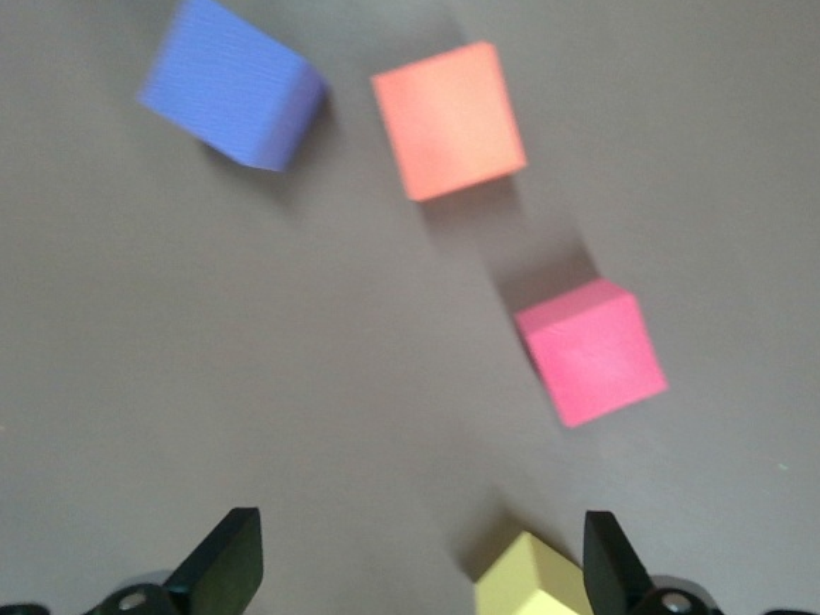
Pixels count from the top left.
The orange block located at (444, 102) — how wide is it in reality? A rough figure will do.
6 centimeters, roughly.
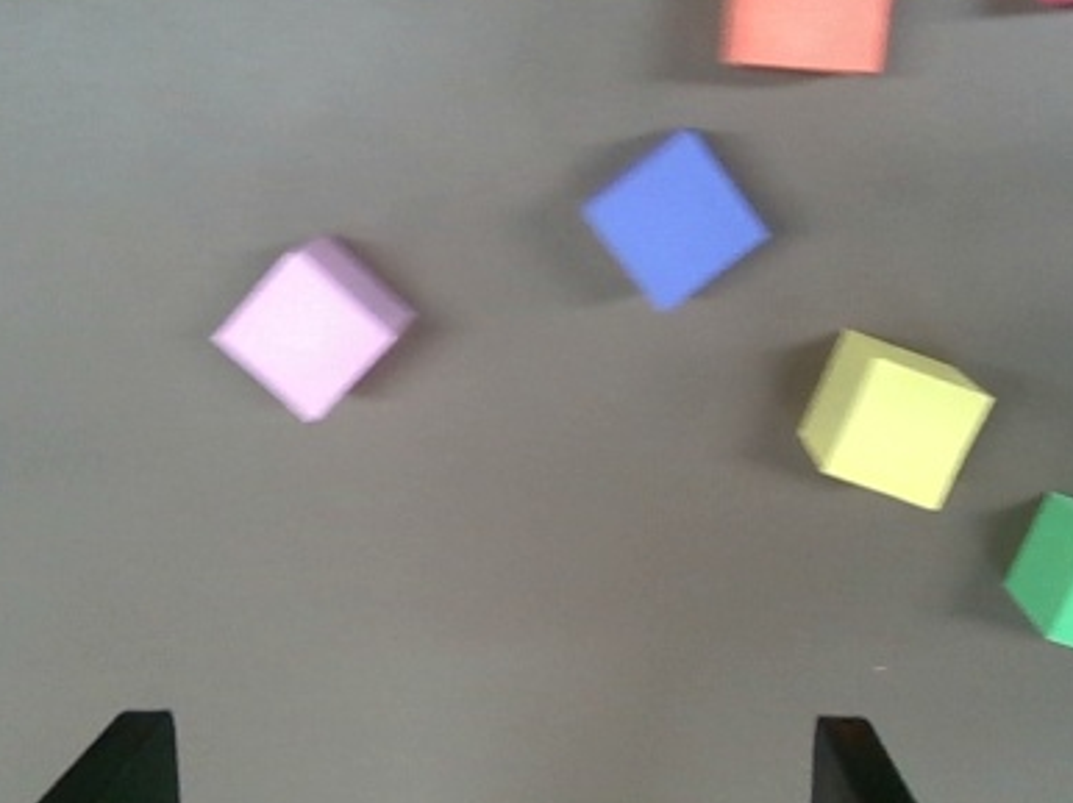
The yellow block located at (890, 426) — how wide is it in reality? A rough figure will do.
8 centimeters, roughly.
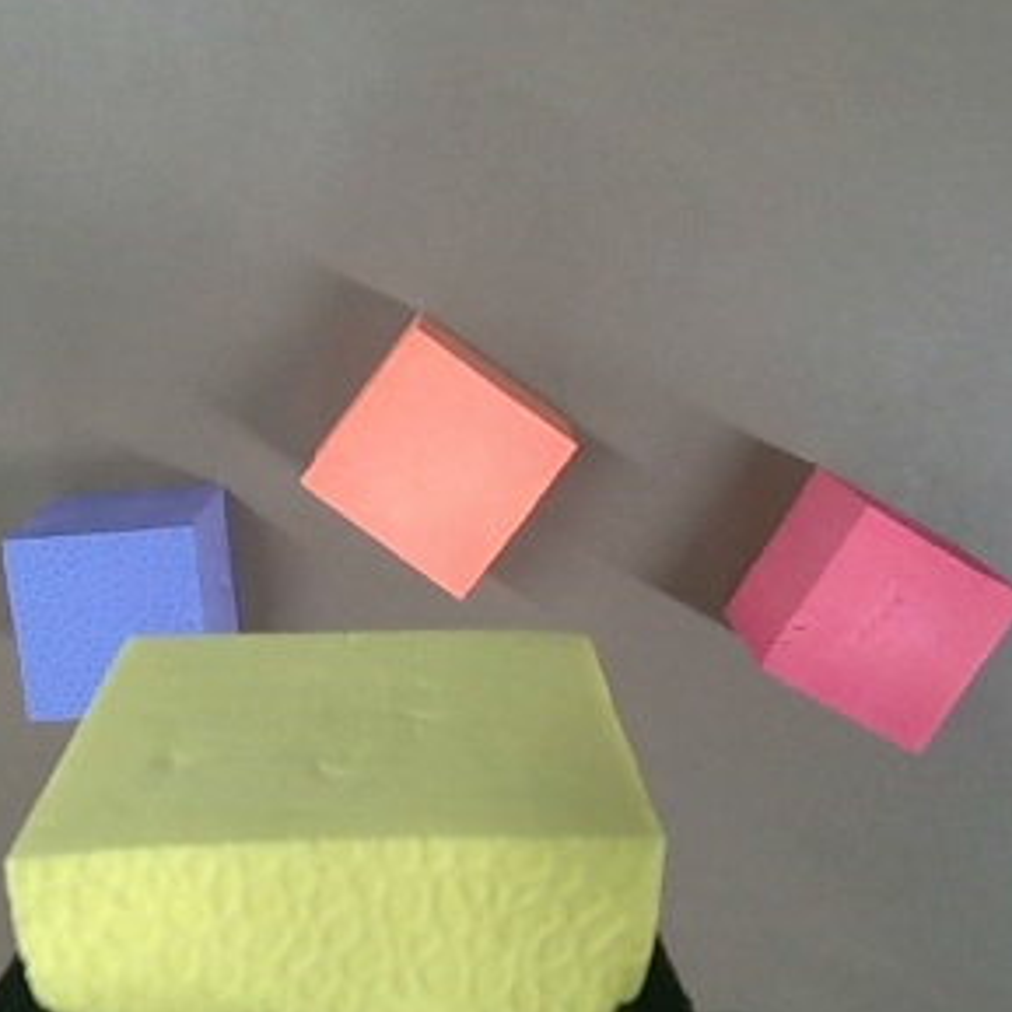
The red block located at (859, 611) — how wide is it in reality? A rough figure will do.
8 centimeters, roughly.
